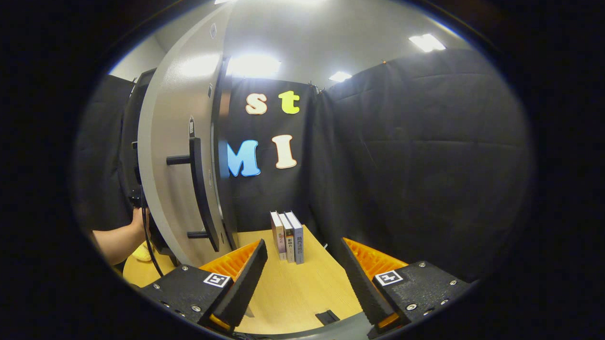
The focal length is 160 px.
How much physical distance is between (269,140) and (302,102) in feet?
1.634

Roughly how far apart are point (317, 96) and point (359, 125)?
57.3 cm

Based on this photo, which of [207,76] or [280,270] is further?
[280,270]

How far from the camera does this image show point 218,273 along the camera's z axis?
0.072 metres

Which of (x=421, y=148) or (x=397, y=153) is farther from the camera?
(x=397, y=153)

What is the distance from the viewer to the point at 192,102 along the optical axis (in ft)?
0.620

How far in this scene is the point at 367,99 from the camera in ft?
2.682

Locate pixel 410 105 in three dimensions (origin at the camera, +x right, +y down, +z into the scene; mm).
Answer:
(557, -382, 581)

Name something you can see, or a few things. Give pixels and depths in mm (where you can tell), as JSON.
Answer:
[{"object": "light wooden tabletop", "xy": [301, 284], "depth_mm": 445}, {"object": "open door", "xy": [176, 155]}, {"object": "books", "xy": [288, 236], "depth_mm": 542}]

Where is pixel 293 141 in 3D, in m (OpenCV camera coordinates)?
(-0.070, -0.253, 1.160)

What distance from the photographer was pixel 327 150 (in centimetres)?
109.3

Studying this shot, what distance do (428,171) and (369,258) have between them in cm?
69.7

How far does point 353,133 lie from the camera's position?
3.038 ft

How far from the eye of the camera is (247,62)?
1738 mm

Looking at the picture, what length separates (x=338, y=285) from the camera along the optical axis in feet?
1.416

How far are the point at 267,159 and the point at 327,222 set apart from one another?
0.673 m

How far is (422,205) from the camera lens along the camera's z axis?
547 mm

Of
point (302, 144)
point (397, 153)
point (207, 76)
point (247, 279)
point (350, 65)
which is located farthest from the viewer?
point (350, 65)
